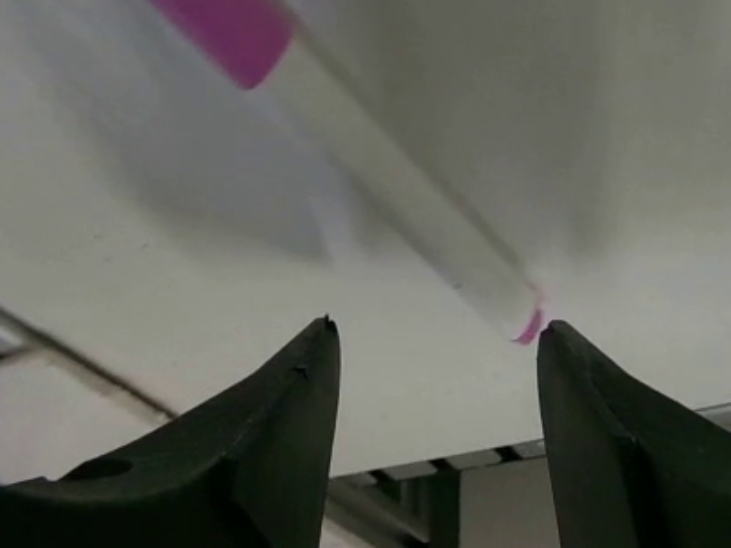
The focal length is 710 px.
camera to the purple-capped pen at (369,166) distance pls 5.5 inches
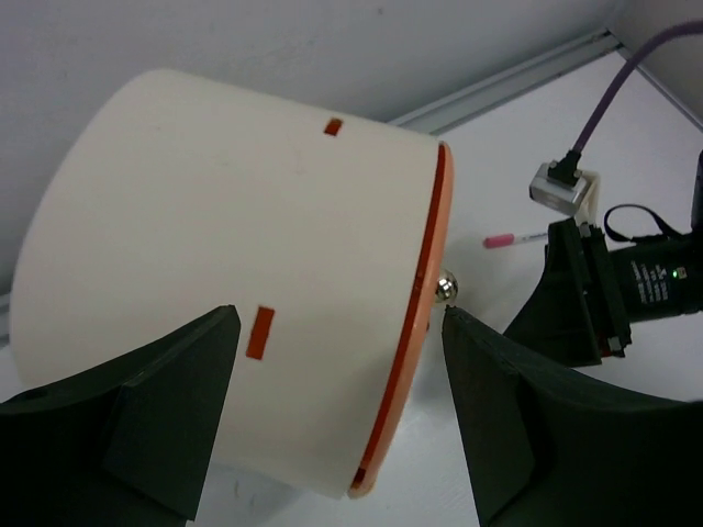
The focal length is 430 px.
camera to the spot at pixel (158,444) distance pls 3.6 inches
